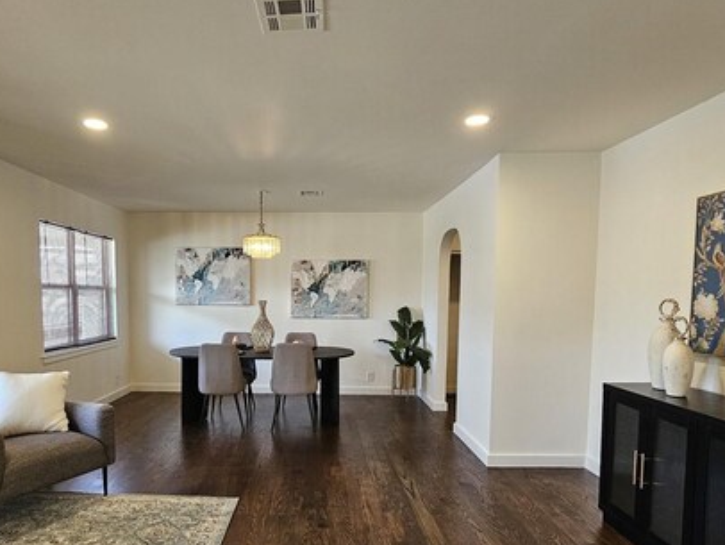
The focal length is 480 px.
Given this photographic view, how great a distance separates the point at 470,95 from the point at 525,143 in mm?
1063

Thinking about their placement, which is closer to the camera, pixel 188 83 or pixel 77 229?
pixel 188 83

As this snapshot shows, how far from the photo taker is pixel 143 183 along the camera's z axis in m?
4.67

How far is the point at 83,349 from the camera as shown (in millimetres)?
4913

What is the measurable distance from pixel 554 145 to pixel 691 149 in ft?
2.83

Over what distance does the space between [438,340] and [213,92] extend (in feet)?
13.6

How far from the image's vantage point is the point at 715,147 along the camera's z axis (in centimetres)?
299

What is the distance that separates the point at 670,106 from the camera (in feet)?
10.2

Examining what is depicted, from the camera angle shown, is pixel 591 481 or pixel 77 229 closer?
pixel 591 481

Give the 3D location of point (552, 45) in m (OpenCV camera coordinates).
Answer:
(0.79, -0.95, 2.35)

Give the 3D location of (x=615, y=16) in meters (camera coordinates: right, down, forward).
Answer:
(0.95, -0.96, 2.15)

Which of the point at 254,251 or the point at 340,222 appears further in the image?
the point at 340,222

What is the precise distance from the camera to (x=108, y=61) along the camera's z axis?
7.45 ft

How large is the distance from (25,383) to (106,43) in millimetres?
2116

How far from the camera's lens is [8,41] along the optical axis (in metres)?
2.04

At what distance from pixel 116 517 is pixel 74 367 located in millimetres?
2690

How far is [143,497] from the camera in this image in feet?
9.46

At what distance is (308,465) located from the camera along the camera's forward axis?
3.65 meters

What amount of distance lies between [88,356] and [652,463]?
5207mm

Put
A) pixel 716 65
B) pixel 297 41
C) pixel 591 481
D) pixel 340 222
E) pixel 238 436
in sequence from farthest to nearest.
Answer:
pixel 340 222
pixel 238 436
pixel 591 481
pixel 716 65
pixel 297 41

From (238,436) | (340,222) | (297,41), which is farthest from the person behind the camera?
(340,222)

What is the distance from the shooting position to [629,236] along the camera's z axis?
3628 millimetres

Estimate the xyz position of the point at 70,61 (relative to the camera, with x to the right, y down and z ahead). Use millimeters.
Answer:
(-1372, -972, 2240)
